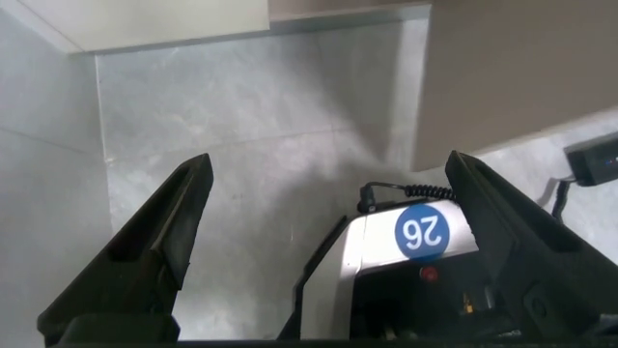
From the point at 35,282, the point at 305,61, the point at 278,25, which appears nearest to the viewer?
the point at 35,282

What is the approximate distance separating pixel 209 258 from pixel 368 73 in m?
0.589

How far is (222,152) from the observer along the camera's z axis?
742 mm

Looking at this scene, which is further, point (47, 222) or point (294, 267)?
point (294, 267)

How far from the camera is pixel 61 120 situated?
22.82 inches

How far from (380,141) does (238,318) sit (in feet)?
1.775

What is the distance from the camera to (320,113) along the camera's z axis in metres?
0.768

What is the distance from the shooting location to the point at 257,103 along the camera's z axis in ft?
2.481

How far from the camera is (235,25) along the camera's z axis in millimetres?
609

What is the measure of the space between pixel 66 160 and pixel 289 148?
1.464 feet

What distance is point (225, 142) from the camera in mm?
745

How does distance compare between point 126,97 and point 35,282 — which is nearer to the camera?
point 35,282

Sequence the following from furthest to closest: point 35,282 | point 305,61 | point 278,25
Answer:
point 305,61
point 278,25
point 35,282

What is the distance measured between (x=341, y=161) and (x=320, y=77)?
0.213 meters

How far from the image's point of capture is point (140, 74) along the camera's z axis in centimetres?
73.3

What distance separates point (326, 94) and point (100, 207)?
57.4 cm

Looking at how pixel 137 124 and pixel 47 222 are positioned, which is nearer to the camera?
pixel 47 222

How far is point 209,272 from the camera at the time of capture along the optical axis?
2.378 ft

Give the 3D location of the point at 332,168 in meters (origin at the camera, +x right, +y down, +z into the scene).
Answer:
(0.064, -0.020, 0.762)

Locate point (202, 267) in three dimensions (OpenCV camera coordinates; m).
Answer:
(-0.240, 0.209, 0.724)

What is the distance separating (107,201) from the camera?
2.322 feet

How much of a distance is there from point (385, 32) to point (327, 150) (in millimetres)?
336

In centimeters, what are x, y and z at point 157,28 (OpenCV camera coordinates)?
(-27.3, -27.4, 57.6)
